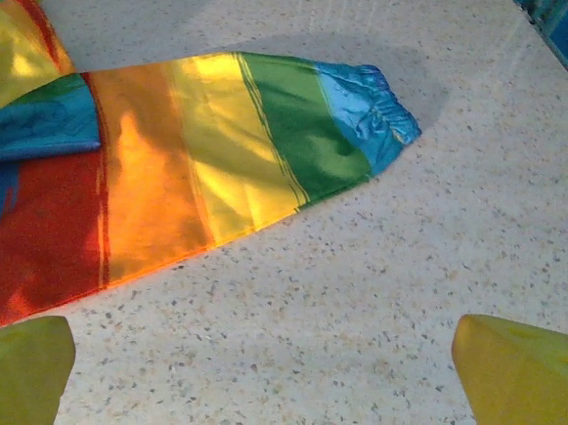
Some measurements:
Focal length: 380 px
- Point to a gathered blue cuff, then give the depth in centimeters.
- column 377, row 112, 27.1 centimeters
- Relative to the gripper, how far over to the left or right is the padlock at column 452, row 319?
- no padlock visible
